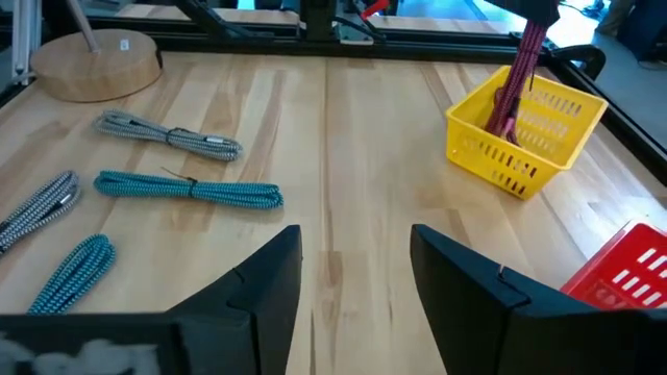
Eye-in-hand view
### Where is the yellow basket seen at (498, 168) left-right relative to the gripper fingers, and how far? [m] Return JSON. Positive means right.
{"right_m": 0.145}

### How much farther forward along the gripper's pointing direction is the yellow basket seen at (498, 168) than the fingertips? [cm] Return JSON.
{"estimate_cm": 20.6}

